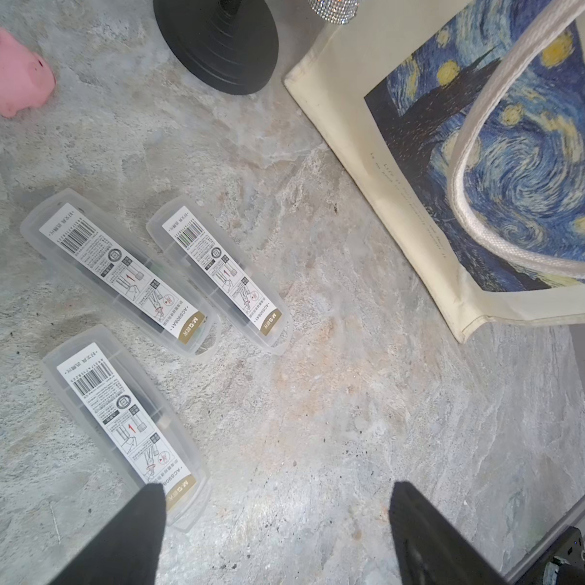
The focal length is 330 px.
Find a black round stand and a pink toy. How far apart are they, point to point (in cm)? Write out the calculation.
Black round stand: at (221, 35), depth ~ 27.7 cm
Pink toy: at (9, 78), depth ~ 19.3 cm
Offset in the image plane ~ 14.1 cm
Depth offset = 27.7 - 19.3 = 8.4 cm
Distance = sqrt(offset in the image plane**2 + depth offset**2) = sqrt(14.1**2 + 8.4**2) = 16.4 cm
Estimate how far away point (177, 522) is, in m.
0.23
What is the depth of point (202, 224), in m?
0.24
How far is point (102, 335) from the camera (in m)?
0.21
